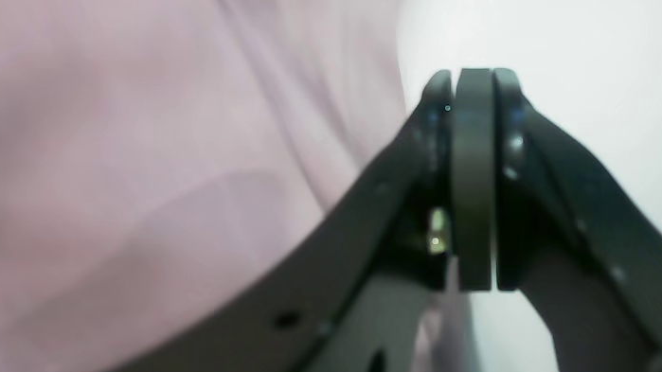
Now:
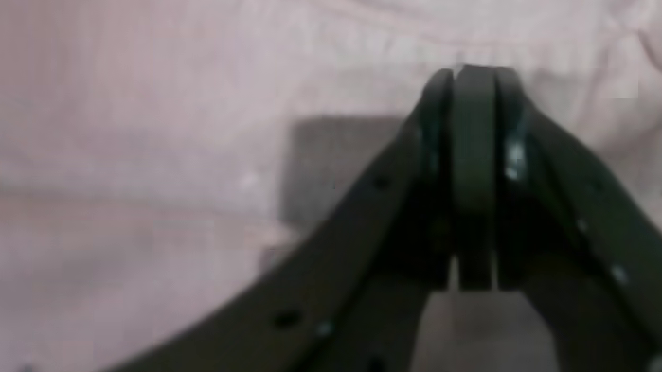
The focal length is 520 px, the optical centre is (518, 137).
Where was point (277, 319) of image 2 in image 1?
on the gripper
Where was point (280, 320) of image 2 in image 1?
on the gripper
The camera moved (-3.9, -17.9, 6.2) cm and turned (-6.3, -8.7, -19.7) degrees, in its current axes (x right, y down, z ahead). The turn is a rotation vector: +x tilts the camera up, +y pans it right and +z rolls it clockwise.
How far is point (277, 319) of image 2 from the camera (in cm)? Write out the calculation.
Match in image 1: it moves with the camera, so can't triangulate
Depth by eye ≈ 5.7 cm
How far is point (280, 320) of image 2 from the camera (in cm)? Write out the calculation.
Match in image 1: it moves with the camera, so can't triangulate
Depth by eye ≈ 5.8 cm
